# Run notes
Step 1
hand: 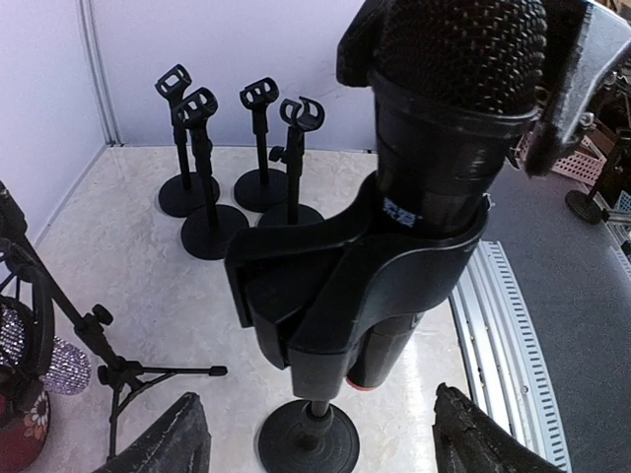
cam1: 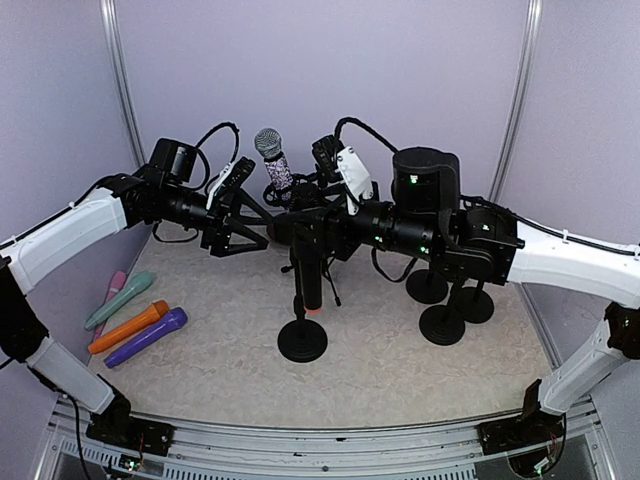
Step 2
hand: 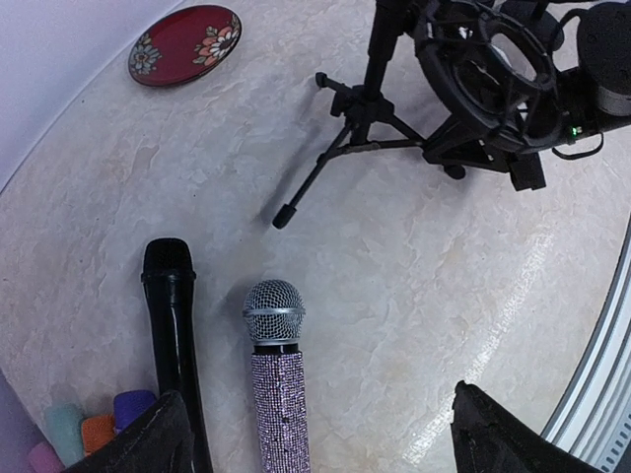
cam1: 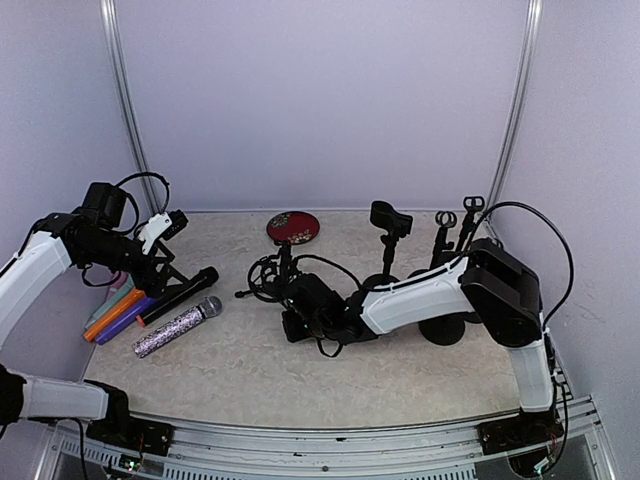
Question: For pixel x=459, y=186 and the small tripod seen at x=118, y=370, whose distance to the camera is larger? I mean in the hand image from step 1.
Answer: the small tripod seen at x=118, y=370

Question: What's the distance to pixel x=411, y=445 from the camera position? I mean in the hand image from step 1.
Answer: about 0.339 metres

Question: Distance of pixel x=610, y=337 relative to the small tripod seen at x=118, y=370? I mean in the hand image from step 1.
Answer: about 0.725 metres

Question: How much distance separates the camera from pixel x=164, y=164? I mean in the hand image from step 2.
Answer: about 0.350 metres

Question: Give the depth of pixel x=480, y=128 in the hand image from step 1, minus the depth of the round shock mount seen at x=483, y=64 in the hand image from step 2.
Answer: -0.068 metres

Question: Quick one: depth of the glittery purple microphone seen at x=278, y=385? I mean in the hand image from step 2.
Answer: about 0.242 metres

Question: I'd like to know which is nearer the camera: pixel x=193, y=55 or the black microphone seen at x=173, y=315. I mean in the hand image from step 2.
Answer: the black microphone seen at x=173, y=315

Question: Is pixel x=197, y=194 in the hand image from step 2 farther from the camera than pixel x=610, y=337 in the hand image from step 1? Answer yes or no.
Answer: no

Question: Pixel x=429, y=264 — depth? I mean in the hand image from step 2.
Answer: about 0.306 metres

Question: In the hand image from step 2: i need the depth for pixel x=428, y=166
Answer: about 0.335 metres

